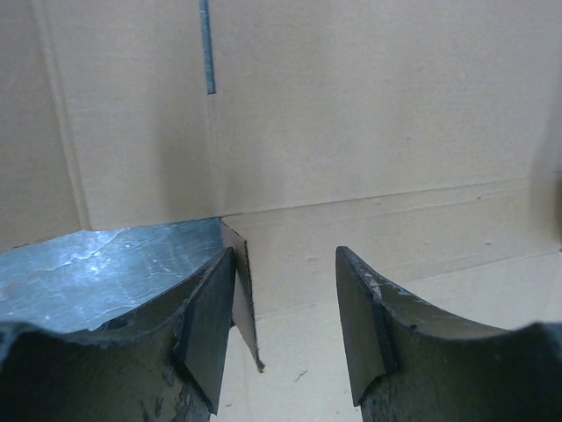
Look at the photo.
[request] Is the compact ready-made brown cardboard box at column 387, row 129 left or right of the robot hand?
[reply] Right
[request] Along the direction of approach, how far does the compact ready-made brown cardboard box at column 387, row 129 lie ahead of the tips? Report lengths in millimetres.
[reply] Around 80 millimetres
